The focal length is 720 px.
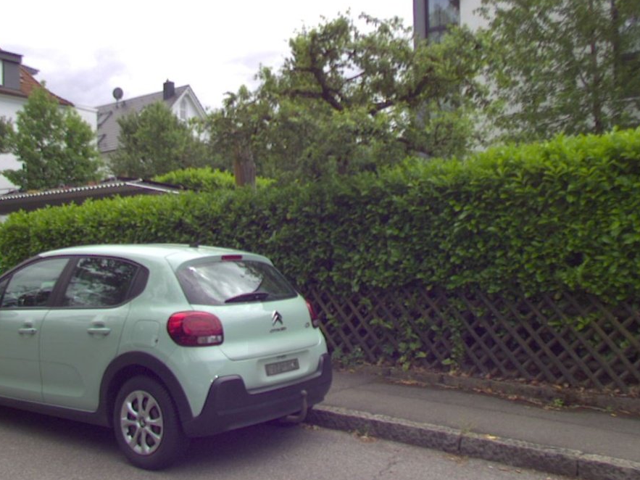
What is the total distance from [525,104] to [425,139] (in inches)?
274

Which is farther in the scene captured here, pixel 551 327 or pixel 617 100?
pixel 617 100

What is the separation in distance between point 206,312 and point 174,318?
22cm

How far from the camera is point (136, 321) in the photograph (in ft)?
15.4

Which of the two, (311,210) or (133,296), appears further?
(311,210)

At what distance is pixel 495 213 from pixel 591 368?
61.3 inches

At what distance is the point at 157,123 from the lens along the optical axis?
122ft

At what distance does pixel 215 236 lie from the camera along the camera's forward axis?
29.5ft

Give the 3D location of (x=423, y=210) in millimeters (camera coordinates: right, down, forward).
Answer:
(1009, -281, 7288)

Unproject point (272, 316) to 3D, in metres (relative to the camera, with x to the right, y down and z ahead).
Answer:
(-0.34, 0.51, 4.96)

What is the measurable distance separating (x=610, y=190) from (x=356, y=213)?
8.29ft

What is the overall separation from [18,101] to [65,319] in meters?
36.5

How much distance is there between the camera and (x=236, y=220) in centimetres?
874

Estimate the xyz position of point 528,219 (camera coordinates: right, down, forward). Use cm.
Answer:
(185, -18, 672)

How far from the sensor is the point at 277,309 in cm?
508

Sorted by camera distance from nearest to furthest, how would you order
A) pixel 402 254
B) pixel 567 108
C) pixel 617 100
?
pixel 402 254 < pixel 617 100 < pixel 567 108

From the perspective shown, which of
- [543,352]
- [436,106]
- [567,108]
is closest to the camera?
[543,352]

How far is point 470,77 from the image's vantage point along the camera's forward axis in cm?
934

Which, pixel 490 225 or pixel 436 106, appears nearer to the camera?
pixel 490 225

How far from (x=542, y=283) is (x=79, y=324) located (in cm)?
403

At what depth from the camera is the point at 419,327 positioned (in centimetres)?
728

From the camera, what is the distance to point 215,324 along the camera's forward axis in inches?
185

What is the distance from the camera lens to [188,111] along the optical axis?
56.7 metres
